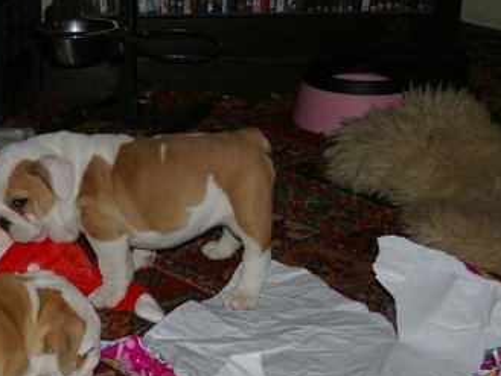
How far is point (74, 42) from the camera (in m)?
2.395
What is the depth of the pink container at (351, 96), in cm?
246.8
